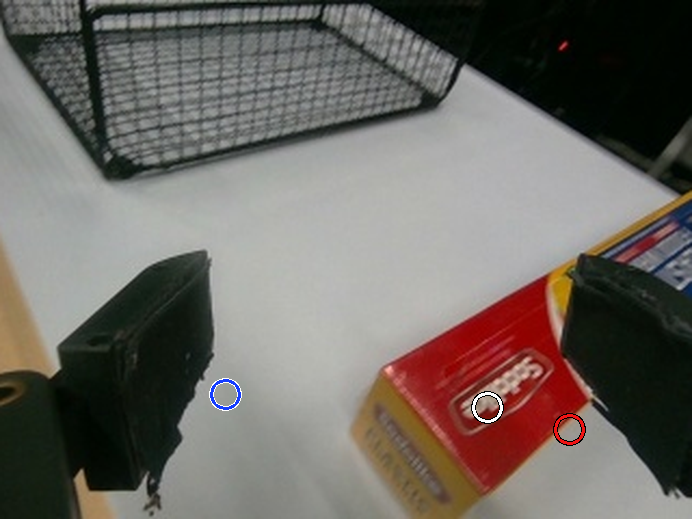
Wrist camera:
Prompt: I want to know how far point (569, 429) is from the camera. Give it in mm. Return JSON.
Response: {"value_mm": 231}

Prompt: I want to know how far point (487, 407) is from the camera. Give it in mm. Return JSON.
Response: {"value_mm": 169}

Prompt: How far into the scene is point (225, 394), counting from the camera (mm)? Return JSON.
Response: {"value_mm": 204}

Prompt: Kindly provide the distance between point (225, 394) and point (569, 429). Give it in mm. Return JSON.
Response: {"value_mm": 166}

